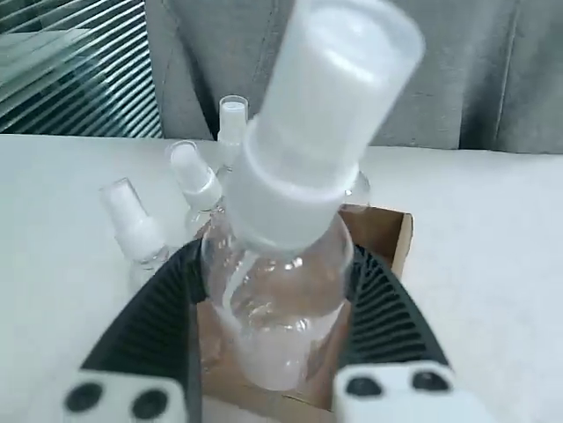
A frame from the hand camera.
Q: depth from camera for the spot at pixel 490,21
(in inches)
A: 12.9
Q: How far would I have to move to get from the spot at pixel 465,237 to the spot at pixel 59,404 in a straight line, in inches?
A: 14.6
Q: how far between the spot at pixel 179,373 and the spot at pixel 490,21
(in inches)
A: 14.3
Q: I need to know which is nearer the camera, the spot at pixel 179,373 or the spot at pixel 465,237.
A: spot at pixel 179,373
